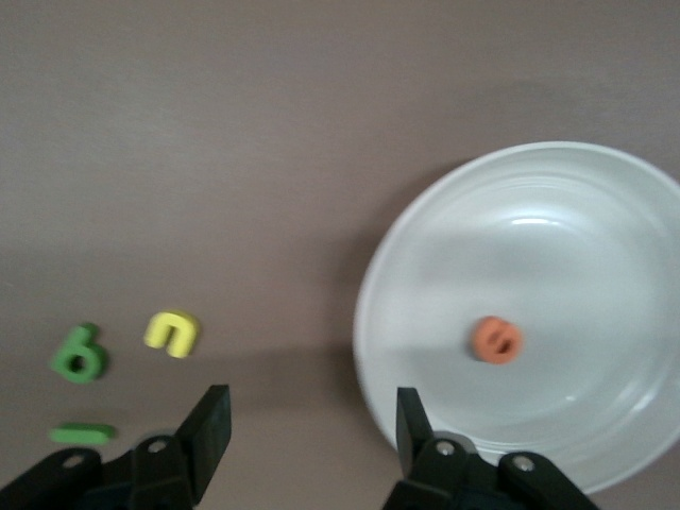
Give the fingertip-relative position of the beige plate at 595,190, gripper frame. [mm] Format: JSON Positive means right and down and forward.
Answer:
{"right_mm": 147, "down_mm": -88, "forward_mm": 65}
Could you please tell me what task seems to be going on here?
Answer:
The gripper seems to be sorting small colourful pieces into or out of a round white dish.
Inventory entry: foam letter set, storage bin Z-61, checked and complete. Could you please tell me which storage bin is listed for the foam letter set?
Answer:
Bin Z-61
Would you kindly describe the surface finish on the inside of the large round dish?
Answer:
Smooth and glossy, with bright reflections.
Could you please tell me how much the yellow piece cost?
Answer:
I can't tell its price from a photo.
